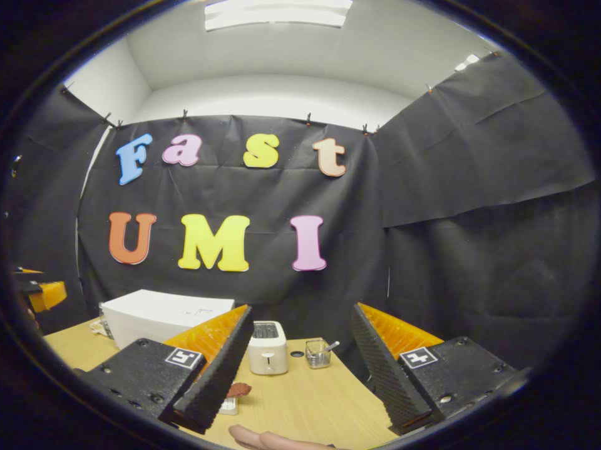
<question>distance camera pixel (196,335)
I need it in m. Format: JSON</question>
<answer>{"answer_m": 0.088}</answer>
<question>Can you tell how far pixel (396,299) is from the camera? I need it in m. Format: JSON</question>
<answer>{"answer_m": 0.854}</answer>
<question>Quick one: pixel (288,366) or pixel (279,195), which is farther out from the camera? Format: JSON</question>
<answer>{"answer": "pixel (279,195)"}</answer>
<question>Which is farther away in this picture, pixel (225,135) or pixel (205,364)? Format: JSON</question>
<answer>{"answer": "pixel (225,135)"}</answer>
